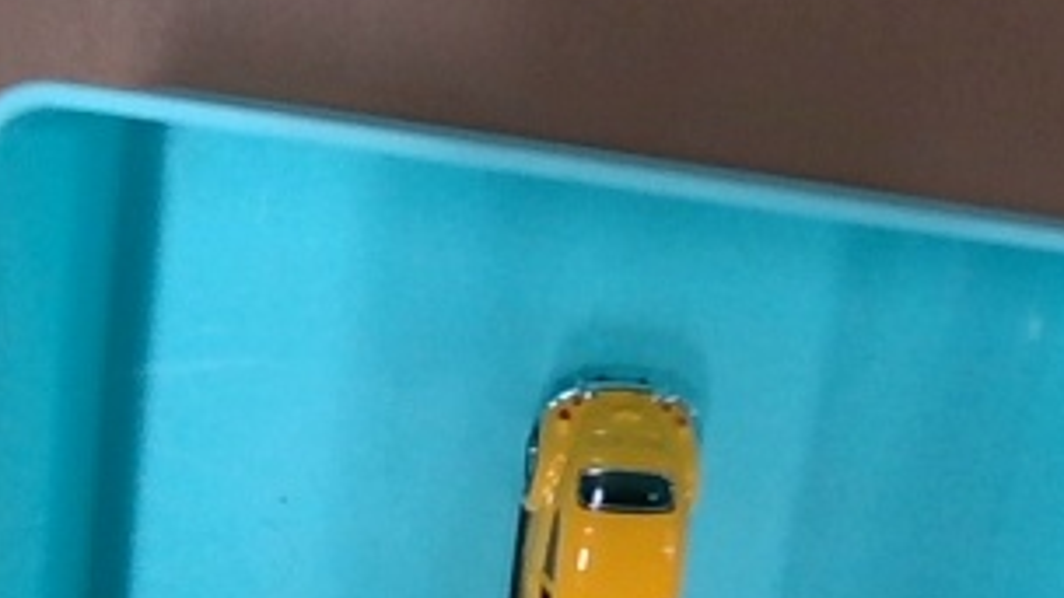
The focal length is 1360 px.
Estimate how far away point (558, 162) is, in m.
0.261
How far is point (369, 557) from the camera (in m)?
0.368
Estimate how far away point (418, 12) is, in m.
0.340
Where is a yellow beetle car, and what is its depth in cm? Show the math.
Location: (610, 473)
Edge pixels: (517, 553), (680, 575)
Span in the image = √((680 − 517)² + (575 − 553)²) = 164 px
Actual span ≈ 4.4 cm
Depth = focal length × actual span / span in the image = 1360 × 4.4 / 164 = 36.5 cm
